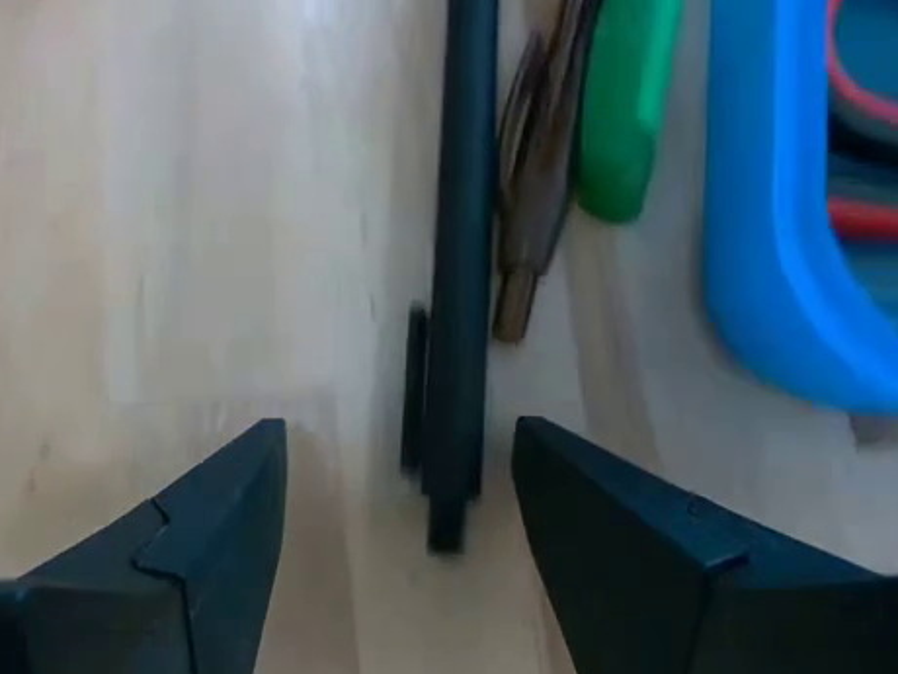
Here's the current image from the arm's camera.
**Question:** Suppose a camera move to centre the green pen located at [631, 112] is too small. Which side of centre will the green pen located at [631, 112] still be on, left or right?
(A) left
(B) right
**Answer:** (B)

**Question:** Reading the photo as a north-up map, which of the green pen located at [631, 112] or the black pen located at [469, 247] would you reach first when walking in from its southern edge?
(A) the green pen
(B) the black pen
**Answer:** (B)

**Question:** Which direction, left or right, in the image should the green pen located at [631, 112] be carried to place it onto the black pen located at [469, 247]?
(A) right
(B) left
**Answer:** (B)

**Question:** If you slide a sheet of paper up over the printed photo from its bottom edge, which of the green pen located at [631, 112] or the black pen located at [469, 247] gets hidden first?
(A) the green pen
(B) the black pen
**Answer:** (B)

